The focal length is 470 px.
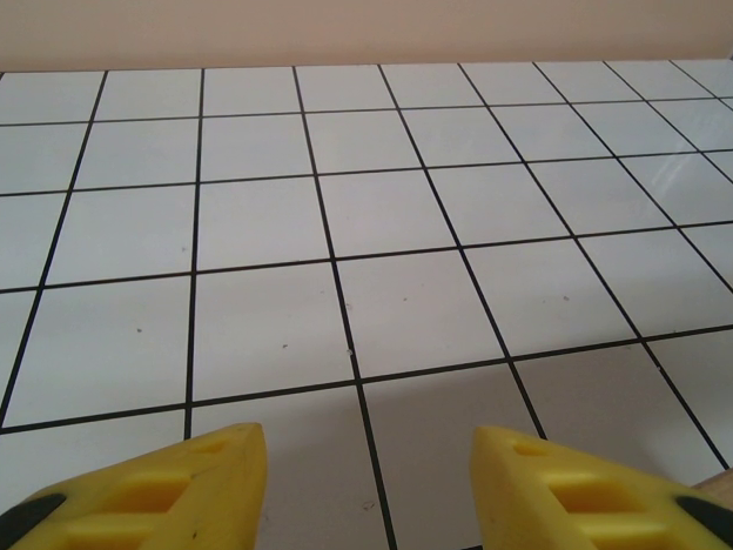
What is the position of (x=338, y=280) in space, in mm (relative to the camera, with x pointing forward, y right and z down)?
(332, -20, 4)

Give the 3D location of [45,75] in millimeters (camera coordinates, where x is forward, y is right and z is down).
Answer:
(475, -333, -207)

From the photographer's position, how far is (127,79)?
48.3 centimetres

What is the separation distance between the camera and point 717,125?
0.52 meters

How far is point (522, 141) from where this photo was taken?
0.47m

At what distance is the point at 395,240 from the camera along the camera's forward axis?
1.191 feet

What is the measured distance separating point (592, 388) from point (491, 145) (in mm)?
259

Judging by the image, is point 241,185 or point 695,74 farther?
point 695,74

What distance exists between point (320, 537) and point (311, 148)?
32.1 cm

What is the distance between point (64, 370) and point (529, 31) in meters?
0.60

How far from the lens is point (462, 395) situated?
282mm

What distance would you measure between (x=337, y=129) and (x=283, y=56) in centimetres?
14.8

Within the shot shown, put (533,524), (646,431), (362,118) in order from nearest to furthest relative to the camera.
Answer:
(533,524)
(646,431)
(362,118)

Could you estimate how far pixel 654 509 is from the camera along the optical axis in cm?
6.2

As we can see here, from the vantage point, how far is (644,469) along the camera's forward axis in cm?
26.2

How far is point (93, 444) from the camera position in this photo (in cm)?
24.5

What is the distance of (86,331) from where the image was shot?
11.36 inches

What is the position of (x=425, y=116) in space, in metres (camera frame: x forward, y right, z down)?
(0.482, 0.061, -0.163)

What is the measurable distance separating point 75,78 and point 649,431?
593 mm

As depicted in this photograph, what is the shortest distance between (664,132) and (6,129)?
2.141 ft

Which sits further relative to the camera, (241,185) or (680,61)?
(680,61)

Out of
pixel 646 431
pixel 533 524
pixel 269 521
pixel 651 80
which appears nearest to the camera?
pixel 533 524

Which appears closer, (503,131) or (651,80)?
(503,131)
